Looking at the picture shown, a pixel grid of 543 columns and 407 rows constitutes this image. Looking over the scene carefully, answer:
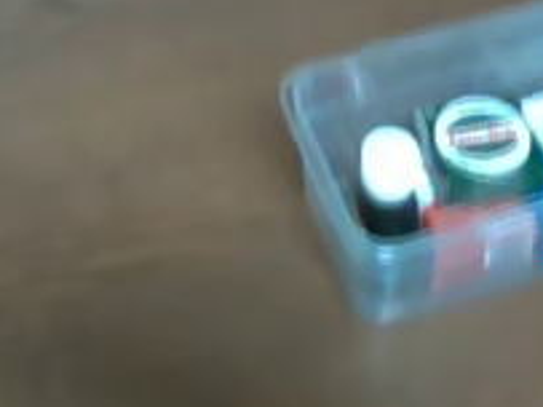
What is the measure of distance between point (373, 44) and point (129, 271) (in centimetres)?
24.6

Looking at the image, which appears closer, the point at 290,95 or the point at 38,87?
the point at 290,95

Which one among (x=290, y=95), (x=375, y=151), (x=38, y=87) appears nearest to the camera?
(x=375, y=151)

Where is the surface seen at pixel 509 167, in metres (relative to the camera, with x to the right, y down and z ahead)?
(0.136, -0.021, 0.483)

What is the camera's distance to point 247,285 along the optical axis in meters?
0.527

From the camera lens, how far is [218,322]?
0.514m

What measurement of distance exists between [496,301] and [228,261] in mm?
164

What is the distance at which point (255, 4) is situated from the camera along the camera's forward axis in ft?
2.188

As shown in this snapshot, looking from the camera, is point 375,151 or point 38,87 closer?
point 375,151

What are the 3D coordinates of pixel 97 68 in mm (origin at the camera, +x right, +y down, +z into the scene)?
(-121, -96, 635)

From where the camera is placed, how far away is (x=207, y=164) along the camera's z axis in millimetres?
581

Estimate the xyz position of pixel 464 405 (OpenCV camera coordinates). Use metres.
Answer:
(0.107, 0.112, 0.474)

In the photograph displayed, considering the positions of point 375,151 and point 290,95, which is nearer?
point 375,151

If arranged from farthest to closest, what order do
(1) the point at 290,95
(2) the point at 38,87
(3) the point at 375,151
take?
(2) the point at 38,87 > (1) the point at 290,95 > (3) the point at 375,151

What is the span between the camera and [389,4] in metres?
0.662

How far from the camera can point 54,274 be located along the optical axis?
54.0cm

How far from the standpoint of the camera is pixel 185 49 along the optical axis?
641 mm

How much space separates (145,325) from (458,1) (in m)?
0.344

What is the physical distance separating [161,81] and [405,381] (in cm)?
27.8

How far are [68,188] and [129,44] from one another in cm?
13.2

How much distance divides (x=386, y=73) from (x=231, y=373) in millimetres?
195

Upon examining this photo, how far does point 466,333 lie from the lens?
1.640 feet

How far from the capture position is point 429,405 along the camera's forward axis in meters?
0.476
